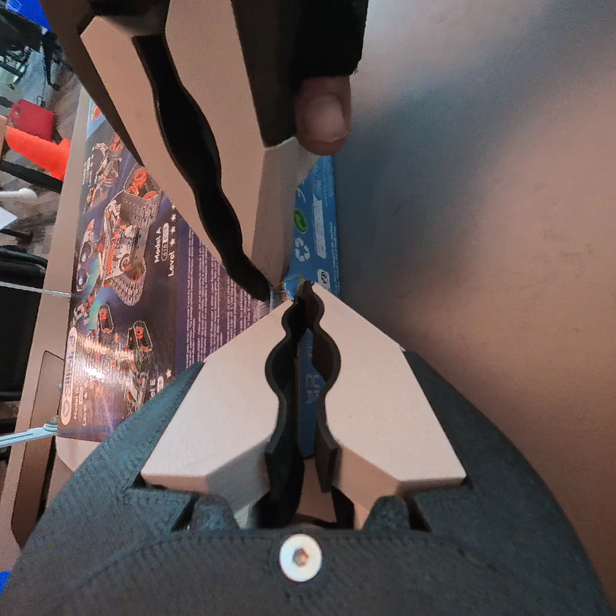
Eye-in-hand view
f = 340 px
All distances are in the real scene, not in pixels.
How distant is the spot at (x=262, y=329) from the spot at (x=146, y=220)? The actual distance between the spot at (x=146, y=220) and the spot at (x=262, y=329) is close to 15.7 cm.
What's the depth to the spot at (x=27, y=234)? Relative to the camera, the spot at (x=27, y=234) sits at a depth of 335.3 cm.
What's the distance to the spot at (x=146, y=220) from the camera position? The z-distance from the camera to the spot at (x=146, y=220) is 21.8 cm.
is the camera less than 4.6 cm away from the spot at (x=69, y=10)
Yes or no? no
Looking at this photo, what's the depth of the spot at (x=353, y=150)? The distance between the camera and the spot at (x=353, y=150) comes out to 20.4 cm.
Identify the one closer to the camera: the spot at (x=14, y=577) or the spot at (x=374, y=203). The spot at (x=14, y=577) and the spot at (x=374, y=203) differ in depth, and the closer of them is the spot at (x=14, y=577).
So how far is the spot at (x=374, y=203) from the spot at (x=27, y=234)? The 3D distance between the spot at (x=374, y=203) and the spot at (x=27, y=234) comes to 429.8 cm.
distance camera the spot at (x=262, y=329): The scene depth at the spot at (x=262, y=329) is 10.5 cm.
